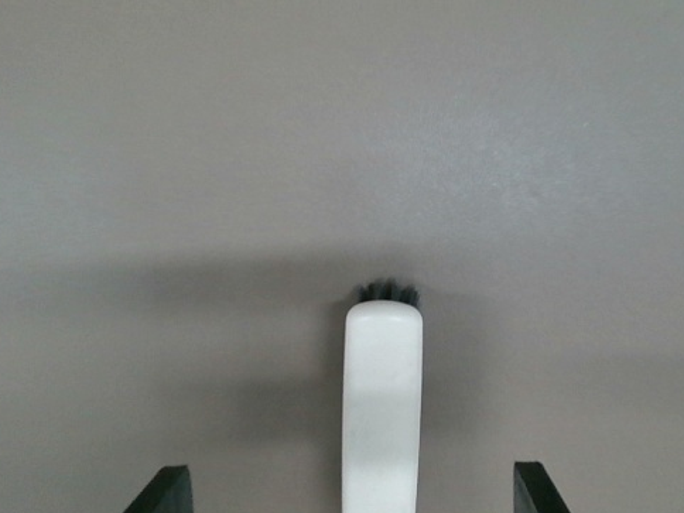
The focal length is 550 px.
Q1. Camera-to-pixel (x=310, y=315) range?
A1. I'd say 12.6 inches.

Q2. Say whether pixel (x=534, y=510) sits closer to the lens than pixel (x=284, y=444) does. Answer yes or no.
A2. yes

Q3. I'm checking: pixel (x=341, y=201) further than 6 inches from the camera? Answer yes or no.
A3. yes

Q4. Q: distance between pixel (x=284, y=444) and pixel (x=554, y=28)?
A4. Straight line: 11.1 inches.

